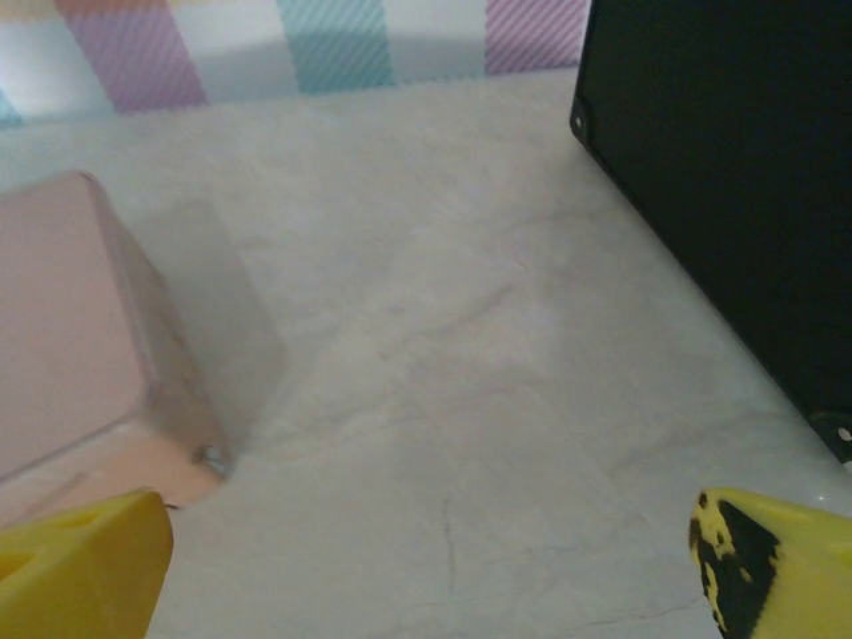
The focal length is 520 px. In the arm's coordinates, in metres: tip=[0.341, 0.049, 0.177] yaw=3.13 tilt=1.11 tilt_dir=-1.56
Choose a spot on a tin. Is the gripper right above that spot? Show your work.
Tin: pixel (67, 334)
Where the gripper would land: (447, 636)
Error right in the image ≈ -0.156 m
Error up in the image ≈ 0.101 m
Image right, in the arm's axes = (cos(yaw), sin(yaw)) = (cos(3.13), sin(3.13)) = (-1.000, 0.012)
Image up, in the arm's axes = (-sin(yaw), cos(yaw)) = (-0.012, -1.000)
Move = error right · image right + error up · image up = -0.156 · (-1.000, 0.012) + 0.101 · (-0.012, -1.000) = (0.155, -0.103) m
New position = tip + move = (0.341, 0.049) + (0.155, -0.103) = (0.496, -0.054) m
Length of the move = √(0.155² + (-0.103)²) = 0.186 m
Lined up (within 0.02 m)? 0.186 ≥ 0.02, so no
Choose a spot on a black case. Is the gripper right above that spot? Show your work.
Black case: pixel (732, 187)
Where the gripper would land: (447, 636)
Error right in the image ≈ 0.150 m
Error up in the image ≈ 0.181 m
Image right, in the arm's axes = (cos(yaw), sin(yaw)) = (cos(3.13), sin(3.13)) = (-1.000, 0.012)
Image up, in the arm's axes = (-sin(yaw), cos(yaw)) = (-0.012, -1.000)
Move = error right · image right + error up · image up = 0.150 · (-1.000, 0.012) + 0.181 · (-0.012, -1.000) = (-0.152, -0.179) m
New position = tip + move = (0.341, 0.049) + (-0.152, -0.179) = (0.189, -0.130) m
Length of the move = √((-0.152)² + (-0.179)²) = 0.235 m
Lined up (within 0.02 m)? 0.235 ≥ 0.02, so no
